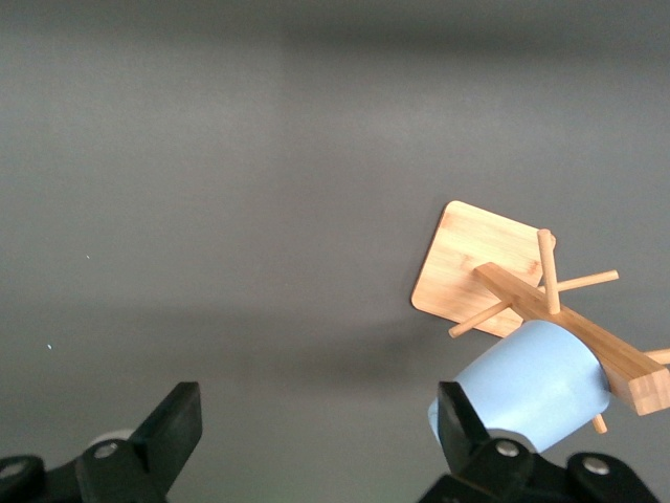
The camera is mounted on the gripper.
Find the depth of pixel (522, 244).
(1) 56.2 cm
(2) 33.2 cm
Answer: (1)
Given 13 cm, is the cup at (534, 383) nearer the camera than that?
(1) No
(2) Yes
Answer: (1)
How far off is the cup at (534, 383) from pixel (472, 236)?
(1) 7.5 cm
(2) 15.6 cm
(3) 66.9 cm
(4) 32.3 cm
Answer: (4)
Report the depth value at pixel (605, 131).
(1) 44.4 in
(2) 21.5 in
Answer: (2)
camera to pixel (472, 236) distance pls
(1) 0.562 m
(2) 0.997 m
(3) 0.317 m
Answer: (1)
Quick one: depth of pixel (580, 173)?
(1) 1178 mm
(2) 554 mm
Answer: (2)
